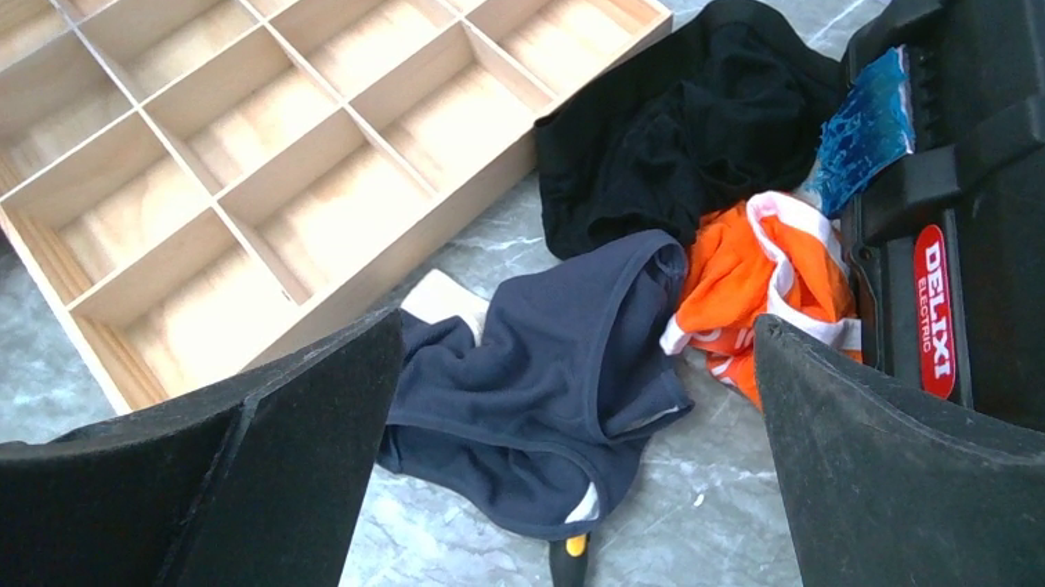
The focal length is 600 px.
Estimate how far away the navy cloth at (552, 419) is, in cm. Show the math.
Physical size ≈ 14.8 cm
Edges: (505, 283), (591, 529)
Size in pixels = √((591 − 505)² + (529 − 283)²) = 261 px
Distance = focal length × physical size ÷ size in pixels = 600 × 14.8 ÷ 261 = 34.0 cm
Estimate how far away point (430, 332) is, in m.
0.38
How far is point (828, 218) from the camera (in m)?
0.35
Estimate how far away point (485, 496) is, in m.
0.35
